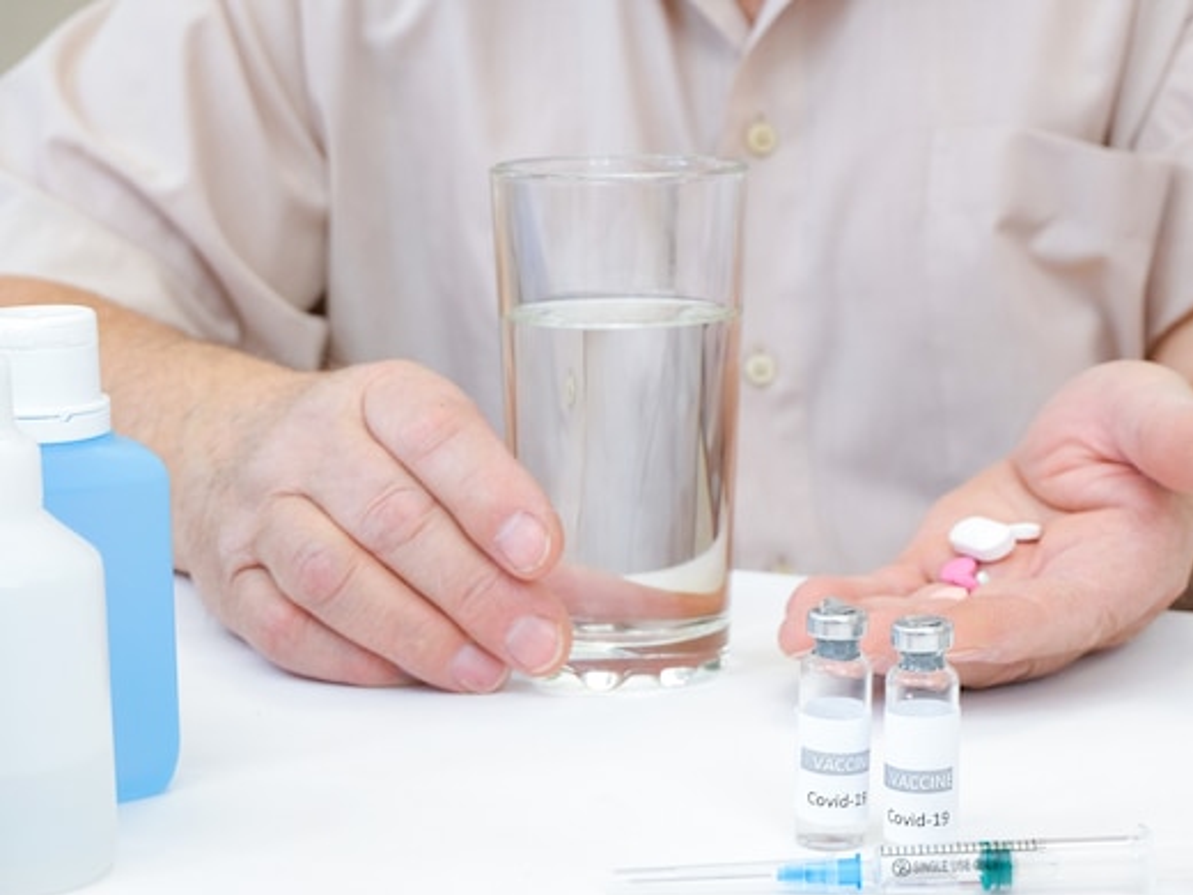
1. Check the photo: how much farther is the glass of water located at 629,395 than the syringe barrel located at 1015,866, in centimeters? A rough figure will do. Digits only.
11
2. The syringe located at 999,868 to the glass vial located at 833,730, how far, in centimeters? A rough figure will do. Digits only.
5
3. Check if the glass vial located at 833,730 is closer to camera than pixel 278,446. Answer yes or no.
Yes
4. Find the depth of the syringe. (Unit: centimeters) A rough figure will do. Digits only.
70
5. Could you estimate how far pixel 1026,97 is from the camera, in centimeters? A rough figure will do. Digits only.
112
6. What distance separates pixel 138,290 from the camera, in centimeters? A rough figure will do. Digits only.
108
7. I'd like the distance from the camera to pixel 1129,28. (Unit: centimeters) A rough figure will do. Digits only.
113
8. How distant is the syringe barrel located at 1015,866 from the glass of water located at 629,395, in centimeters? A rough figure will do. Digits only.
18
